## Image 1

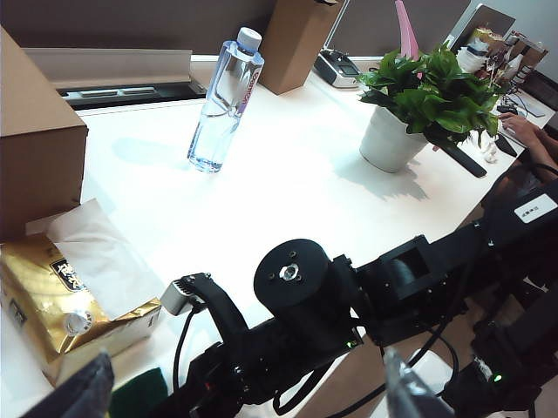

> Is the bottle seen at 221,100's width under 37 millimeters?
no
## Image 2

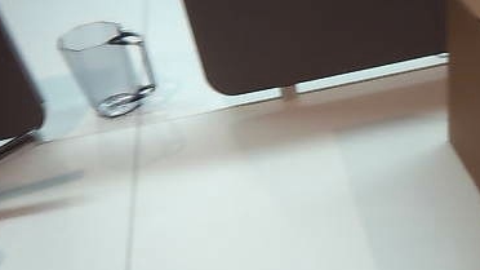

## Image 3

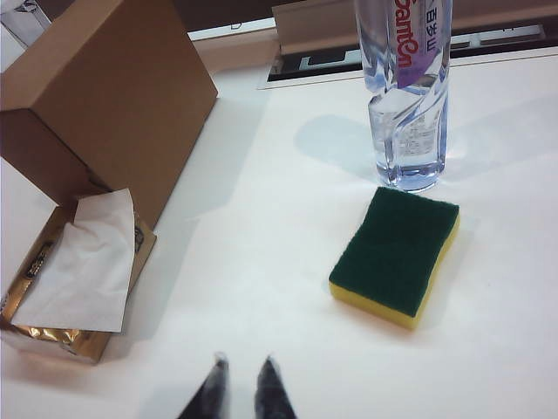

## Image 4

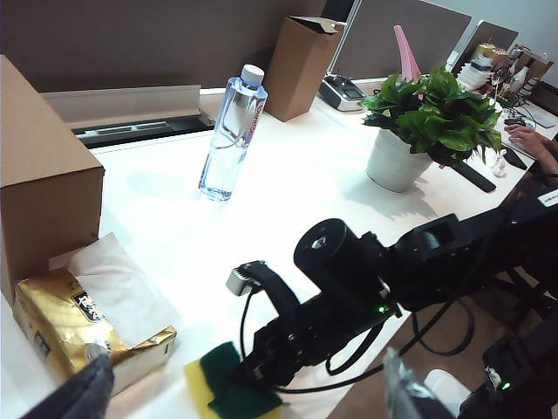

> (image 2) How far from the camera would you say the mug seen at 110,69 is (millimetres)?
754 millimeters, roughly.
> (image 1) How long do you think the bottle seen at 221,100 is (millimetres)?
Around 235 millimeters, longest side.
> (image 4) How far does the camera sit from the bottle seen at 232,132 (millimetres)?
The camera is 615 millimeters from the bottle seen at 232,132.
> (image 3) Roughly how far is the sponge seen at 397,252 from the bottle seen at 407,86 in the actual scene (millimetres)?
124 millimeters or so.
